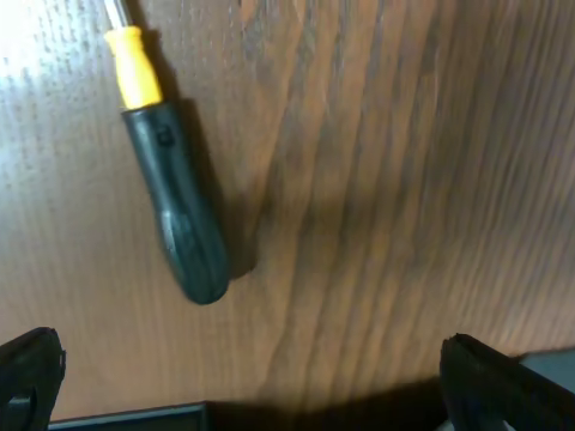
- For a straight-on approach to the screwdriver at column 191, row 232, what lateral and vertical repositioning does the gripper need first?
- Left 0.8 in, then up 0.2 in
